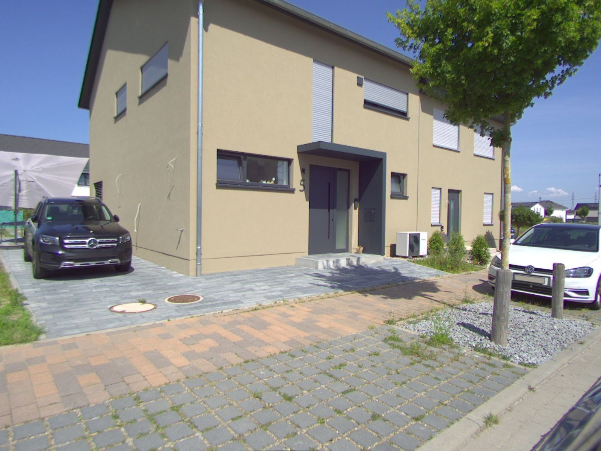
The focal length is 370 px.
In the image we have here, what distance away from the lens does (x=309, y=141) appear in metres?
9.51

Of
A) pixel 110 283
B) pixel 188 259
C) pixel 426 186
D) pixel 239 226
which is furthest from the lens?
pixel 426 186

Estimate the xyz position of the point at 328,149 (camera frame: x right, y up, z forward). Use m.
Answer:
(0.72, 1.88, 9.53)

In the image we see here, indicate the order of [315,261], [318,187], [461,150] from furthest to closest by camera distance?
1. [461,150]
2. [318,187]
3. [315,261]

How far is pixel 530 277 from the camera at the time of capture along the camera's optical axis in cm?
703

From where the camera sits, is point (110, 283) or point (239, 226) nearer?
point (110, 283)

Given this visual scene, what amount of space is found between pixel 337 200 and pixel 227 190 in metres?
3.69

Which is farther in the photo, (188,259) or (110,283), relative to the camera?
(188,259)

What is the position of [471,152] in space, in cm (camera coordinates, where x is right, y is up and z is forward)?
(707, 291, 1566)

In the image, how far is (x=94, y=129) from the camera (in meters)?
15.7

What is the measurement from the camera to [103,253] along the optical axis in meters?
7.44

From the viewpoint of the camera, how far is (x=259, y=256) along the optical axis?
912cm

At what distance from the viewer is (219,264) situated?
844cm

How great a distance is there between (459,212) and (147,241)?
1184cm

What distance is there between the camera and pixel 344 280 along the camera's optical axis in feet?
26.3

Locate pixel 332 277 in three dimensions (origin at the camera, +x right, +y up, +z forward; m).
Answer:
(0.70, -1.10, 8.24)

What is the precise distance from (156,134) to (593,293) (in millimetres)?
9840

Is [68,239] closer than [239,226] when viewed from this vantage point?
Yes

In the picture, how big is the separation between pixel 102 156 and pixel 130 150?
3.98m

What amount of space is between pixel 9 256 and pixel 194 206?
20.7 feet

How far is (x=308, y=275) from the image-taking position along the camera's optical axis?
829cm

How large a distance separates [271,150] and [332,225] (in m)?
2.93

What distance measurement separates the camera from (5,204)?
40.3 ft
